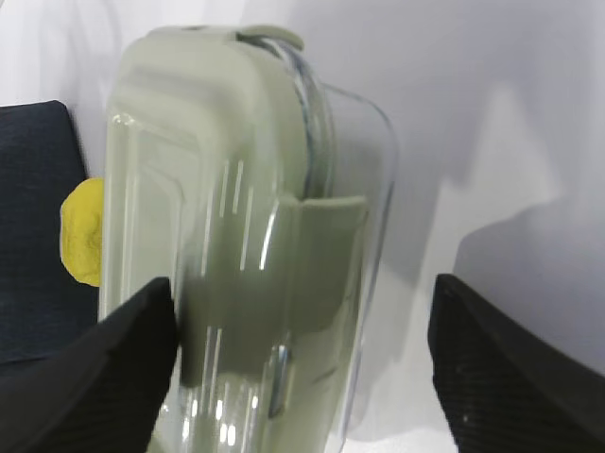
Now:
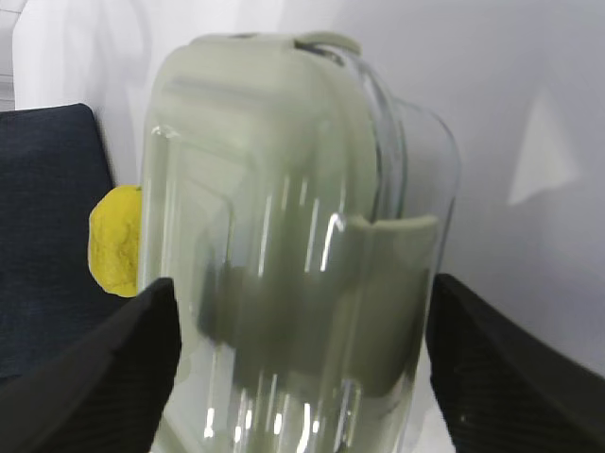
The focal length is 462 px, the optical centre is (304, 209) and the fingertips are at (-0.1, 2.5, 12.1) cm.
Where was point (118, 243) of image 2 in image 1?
[88, 233]
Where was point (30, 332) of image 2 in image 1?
[5, 323]
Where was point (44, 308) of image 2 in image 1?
[18, 299]
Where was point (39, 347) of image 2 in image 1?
[13, 337]
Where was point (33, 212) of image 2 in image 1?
[7, 206]
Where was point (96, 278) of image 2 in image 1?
[68, 269]
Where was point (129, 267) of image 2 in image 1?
[99, 256]
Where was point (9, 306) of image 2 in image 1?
out of view
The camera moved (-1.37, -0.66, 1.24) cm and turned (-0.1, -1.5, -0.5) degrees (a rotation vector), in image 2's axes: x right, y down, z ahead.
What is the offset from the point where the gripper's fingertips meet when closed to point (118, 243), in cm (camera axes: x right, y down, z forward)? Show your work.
Match in image 1: (88, 233)
Lens distortion: small, but the shift is too small to rely on once the turn is undone
Estimated depth ≈ 26.4 cm
Right of the camera = (x − centre x) × depth / focal length = (118 − 304) × 26.4 / 462 = -10.6 cm
Down from the camera = (y − centre y) × depth / focal length = (243 − 209) × 26.4 / 462 = 1.9 cm
Offset = (right, down, depth) − fingertips = (-10.6, 1.9, 26.4) − (-0.1, 2.5, 12.1) = (-10.5, -0.6, 14.3) cm
Between the fingers? no
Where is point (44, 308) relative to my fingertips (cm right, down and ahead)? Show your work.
Match in image 1: (18, 299)
Lens distortion: small
With the camera's turn undone = (18, 299) rotated by (0.1, 1.5, 0.5) degrees = (34, 294)
Disparity in y = 294 − 308 = -14 px
Pixels from centre = 294 − 209 = 85 px
Depth = (focal length × move down − pixels from centre × move ahead) / disparity = (462 × (-0.66) − 85 × 1.24) / (-14) = (-304.92 − 105.4) / (-14) = -410.32 / (-14) = 29.3 cm
Right of the camera ≈ -16.3 cm
Down from the camera ≈ 6.2 cm
Offset = (right, down, depth) − fingertips = (-16.3, 6.2, 29.3) − (-0.1, 2.5, 12.1) = (-16.2, 3.7, 17.2) cm
Between the fingers? no
